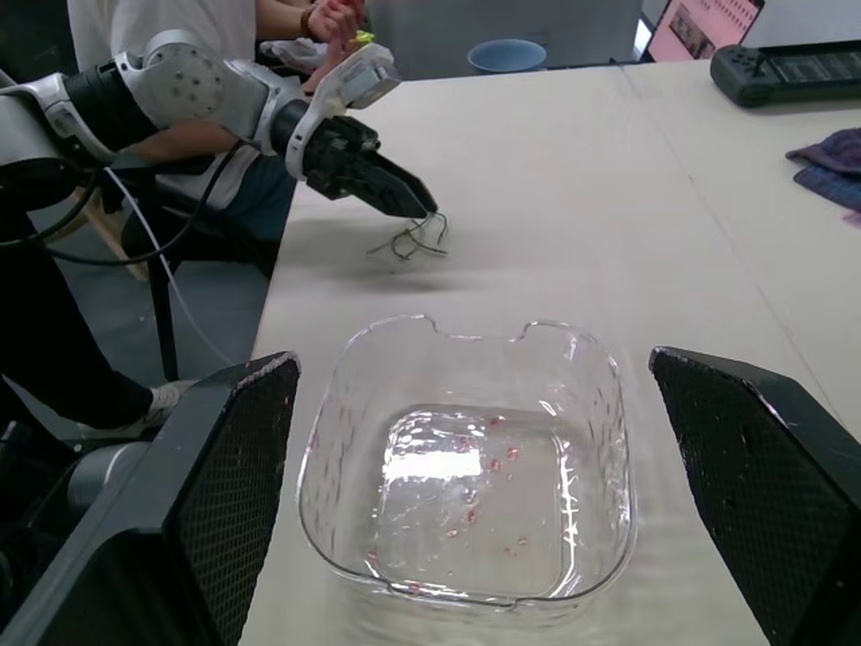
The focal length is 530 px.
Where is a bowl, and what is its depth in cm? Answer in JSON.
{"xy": [464, 478], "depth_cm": 31.5}
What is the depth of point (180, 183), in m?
0.889
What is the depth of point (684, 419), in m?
0.092
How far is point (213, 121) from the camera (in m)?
0.422
